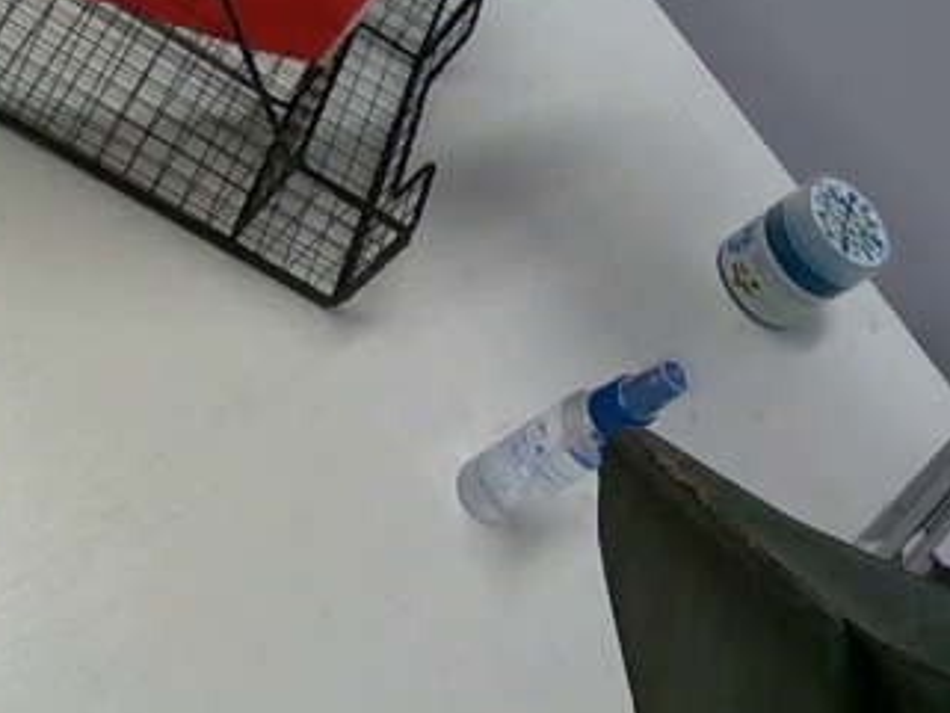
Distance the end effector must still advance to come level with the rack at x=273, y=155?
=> 0.325 metres
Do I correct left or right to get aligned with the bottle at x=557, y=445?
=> right
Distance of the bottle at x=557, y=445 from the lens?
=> 0.474 metres
